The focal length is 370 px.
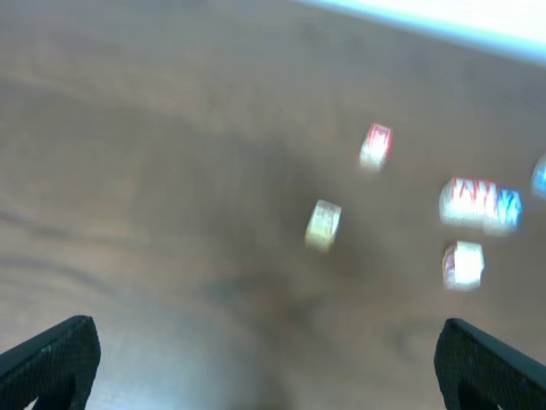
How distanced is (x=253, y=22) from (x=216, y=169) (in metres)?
0.293

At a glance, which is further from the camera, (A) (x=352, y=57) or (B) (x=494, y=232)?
(A) (x=352, y=57)

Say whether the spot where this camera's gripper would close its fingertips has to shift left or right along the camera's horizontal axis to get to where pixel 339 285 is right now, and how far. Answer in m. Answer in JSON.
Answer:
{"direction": "right", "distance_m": 0.079}

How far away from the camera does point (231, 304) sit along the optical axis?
40.1cm

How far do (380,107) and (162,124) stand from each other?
0.321m

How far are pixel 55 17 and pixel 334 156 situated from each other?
0.479m

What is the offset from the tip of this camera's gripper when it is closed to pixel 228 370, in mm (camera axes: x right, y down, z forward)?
(-43, 134, 277)

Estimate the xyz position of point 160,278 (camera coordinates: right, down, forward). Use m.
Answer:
(-0.124, 0.081, 0.403)

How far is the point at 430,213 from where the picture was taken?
48.7cm

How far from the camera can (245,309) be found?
1.317 ft

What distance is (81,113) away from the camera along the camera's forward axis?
1.590 ft

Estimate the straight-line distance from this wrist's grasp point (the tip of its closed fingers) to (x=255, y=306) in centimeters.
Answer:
31.9

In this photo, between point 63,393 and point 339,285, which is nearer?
point 63,393

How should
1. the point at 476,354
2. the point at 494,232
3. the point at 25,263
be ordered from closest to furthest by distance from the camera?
the point at 476,354 → the point at 25,263 → the point at 494,232

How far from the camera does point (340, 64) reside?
590mm

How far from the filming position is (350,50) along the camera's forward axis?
1.997 feet

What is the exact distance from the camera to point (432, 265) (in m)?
0.454

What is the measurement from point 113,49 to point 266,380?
0.501 meters

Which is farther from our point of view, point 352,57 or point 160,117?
point 352,57

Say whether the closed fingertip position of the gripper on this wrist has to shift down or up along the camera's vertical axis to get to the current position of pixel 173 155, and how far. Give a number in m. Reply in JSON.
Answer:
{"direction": "up", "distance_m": 0.098}

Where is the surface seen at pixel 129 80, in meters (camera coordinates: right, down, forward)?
(-0.206, -0.178, 0.521)

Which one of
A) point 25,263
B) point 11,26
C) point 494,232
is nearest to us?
point 25,263

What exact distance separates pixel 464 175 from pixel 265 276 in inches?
12.59

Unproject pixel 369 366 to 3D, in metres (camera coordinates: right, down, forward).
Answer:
(0.102, 0.171, 0.392)

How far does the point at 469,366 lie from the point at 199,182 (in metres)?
0.409

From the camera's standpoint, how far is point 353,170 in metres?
0.502

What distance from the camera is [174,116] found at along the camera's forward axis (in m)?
0.503
